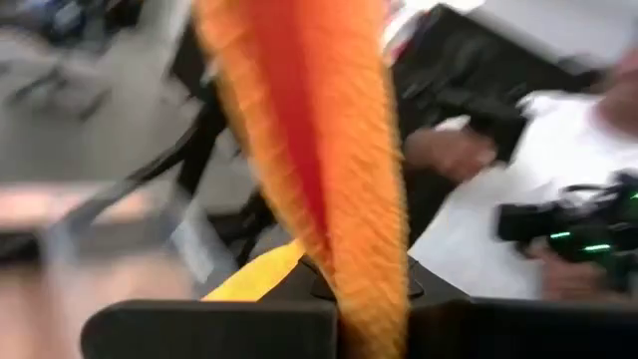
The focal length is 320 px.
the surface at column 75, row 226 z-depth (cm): 52
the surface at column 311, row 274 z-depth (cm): 7
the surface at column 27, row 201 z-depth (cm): 53
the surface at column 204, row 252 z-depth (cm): 51
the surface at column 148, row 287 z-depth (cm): 52
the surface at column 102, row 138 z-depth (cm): 222
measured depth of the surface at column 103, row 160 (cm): 206
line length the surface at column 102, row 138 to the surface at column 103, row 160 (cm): 26
